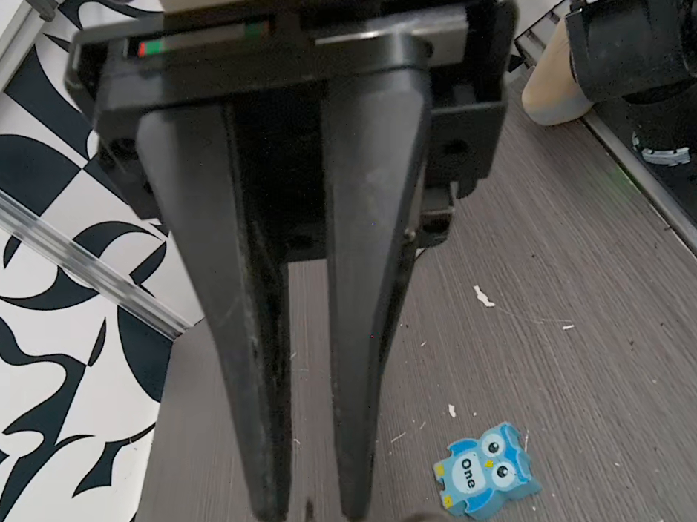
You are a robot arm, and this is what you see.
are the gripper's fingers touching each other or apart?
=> the two fingers are apart, with a gap between them.
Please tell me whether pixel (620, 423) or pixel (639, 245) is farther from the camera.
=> The more distant is pixel (639, 245).
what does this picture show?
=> a black two-fingered gripper over a grey wood-grain surface with a small blue owl-shaped block on it, next to a black and white patterned panel.
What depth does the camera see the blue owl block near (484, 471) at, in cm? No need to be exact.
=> I'd say 37 cm.
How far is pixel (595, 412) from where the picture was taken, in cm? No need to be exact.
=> Somewhere near 37 cm.
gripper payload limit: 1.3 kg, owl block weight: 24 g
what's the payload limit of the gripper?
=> 1.3 kg
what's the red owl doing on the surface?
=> the owl is blue, not red, and it's just lying there.
